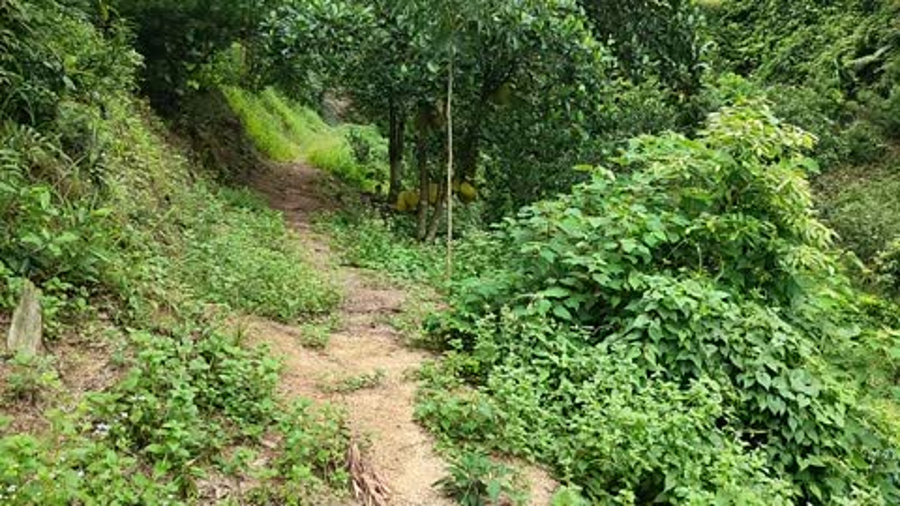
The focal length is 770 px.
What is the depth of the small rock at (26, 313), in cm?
349.8
